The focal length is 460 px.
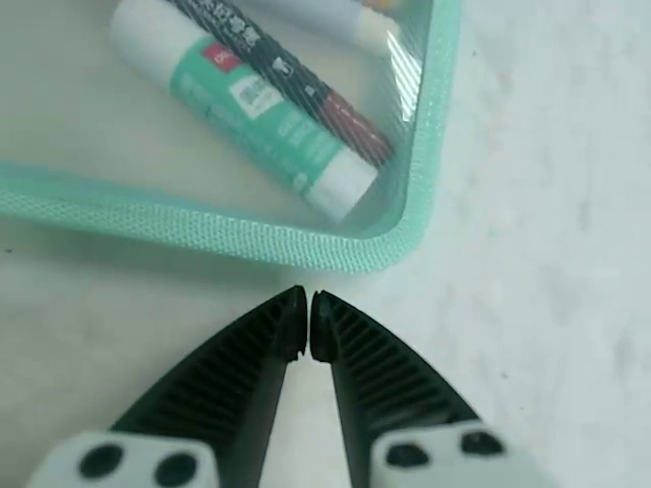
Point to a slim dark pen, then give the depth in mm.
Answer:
(294,86), 164 mm

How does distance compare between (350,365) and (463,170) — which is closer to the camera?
(350,365)

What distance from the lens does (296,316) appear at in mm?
131

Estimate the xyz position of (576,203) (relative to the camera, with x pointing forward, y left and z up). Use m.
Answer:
(0.190, -0.099, 0.017)

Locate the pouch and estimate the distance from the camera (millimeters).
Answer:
(202,229), 144 millimeters

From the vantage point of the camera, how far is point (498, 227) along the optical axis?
18.5 cm

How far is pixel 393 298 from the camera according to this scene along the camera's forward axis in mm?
176

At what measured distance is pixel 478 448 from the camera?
0.259ft

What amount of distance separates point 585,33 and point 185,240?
7.15 inches

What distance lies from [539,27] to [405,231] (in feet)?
0.361

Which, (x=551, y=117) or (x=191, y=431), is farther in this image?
(x=551, y=117)

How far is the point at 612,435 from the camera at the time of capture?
189mm

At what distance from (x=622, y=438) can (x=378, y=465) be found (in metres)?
0.166

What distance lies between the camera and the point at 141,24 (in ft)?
0.494

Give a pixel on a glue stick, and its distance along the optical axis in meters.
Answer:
(243, 107), 0.158 meters

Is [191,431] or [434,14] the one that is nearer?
[191,431]

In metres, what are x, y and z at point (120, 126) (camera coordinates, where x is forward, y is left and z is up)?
(0.157, 0.074, 0.040)

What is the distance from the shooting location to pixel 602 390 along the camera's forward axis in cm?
18.9

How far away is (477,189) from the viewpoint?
18.5 cm

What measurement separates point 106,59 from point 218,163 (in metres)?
0.053
